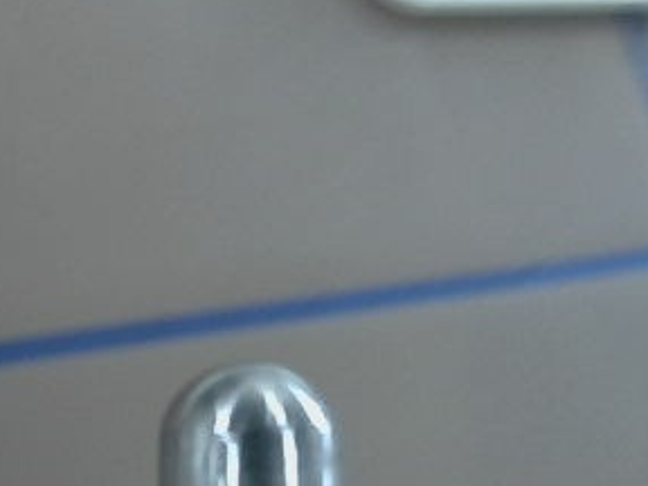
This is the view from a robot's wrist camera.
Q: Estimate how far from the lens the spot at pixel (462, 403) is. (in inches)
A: Somewhere near 16.3 inches.
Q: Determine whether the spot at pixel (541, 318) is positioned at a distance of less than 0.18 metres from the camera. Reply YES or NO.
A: NO
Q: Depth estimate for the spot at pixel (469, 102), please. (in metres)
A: Estimated at 0.458 metres.
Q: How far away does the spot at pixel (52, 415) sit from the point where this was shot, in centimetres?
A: Roughly 35.9 centimetres from the viewpoint.
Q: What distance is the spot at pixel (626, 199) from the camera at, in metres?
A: The spot at pixel (626, 199) sits about 0.467 metres away.
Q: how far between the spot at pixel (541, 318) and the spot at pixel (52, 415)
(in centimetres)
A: ~19.9 centimetres
